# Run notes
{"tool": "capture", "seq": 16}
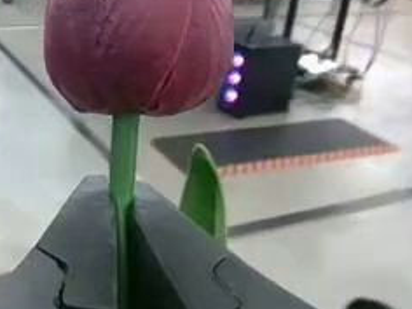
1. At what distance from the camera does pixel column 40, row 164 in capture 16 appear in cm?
280
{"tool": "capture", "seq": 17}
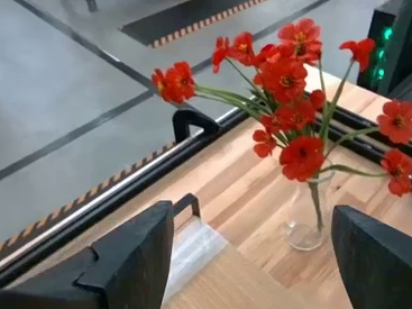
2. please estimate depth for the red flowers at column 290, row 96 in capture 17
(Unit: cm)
30
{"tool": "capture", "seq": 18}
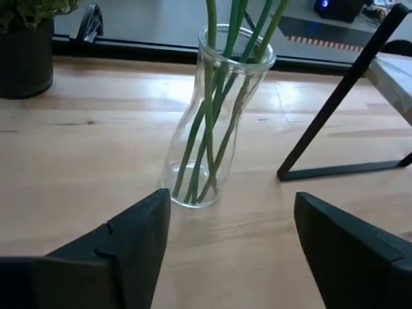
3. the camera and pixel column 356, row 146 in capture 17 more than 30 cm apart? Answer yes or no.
Yes.
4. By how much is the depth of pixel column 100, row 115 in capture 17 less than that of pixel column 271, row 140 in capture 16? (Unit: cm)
133
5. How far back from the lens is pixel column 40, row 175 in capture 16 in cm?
271
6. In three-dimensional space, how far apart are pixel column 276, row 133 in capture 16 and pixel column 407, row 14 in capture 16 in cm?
398
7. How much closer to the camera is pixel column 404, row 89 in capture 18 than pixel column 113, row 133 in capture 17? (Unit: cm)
188
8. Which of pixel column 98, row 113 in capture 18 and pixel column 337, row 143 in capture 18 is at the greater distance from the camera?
pixel column 337, row 143 in capture 18
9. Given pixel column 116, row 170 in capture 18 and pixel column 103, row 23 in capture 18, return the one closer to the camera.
pixel column 116, row 170 in capture 18
